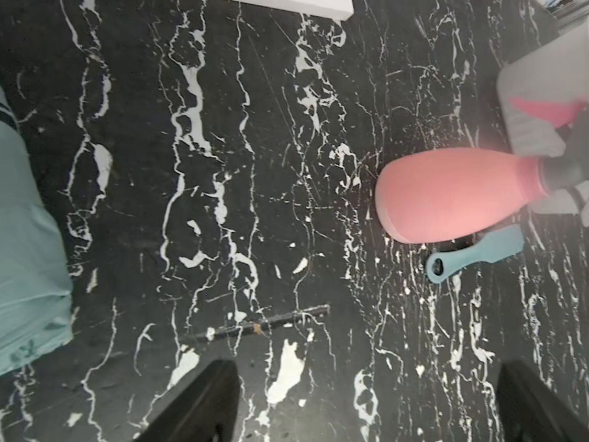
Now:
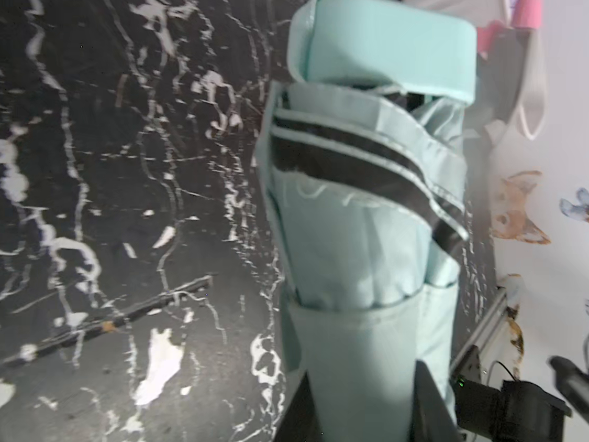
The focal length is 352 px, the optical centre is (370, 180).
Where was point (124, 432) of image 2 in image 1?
[257, 422]
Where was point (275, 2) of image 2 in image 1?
[391, 93]
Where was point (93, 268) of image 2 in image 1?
[254, 280]
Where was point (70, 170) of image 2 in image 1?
[251, 206]
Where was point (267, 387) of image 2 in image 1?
[365, 425]
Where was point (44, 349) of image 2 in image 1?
[219, 334]
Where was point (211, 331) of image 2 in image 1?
[325, 354]
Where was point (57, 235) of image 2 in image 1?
[237, 251]
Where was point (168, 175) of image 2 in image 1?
[308, 218]
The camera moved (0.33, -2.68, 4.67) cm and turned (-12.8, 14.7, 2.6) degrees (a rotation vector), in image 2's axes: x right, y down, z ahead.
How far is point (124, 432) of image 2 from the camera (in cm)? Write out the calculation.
Same point in image 1: (257, 422)
Lens distortion: small, but non-square pixels can throw off triangulation
Depth ≈ 20.0 cm
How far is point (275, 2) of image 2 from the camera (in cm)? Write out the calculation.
Same point in image 1: (391, 93)
Lens distortion: small, but non-square pixels can throw off triangulation
Depth ≈ 29.8 cm
